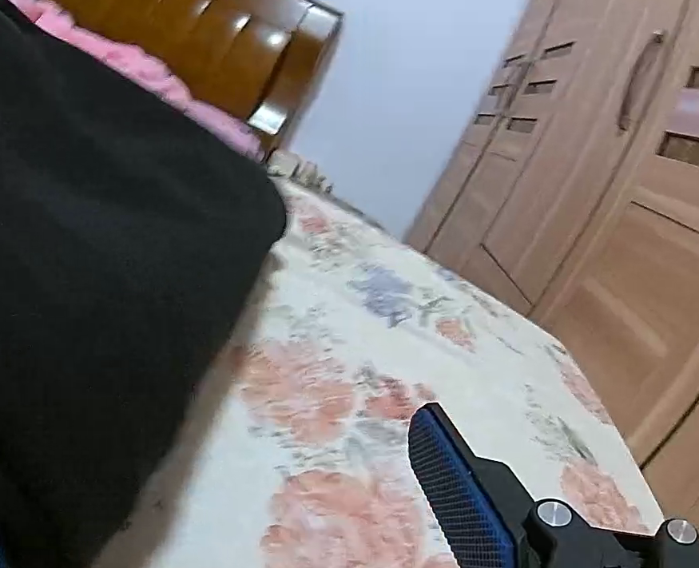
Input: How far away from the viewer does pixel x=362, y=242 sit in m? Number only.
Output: 0.52
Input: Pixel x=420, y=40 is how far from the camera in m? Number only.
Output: 1.72
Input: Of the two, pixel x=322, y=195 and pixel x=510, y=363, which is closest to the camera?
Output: pixel x=510, y=363
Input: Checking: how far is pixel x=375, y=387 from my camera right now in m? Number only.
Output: 0.27
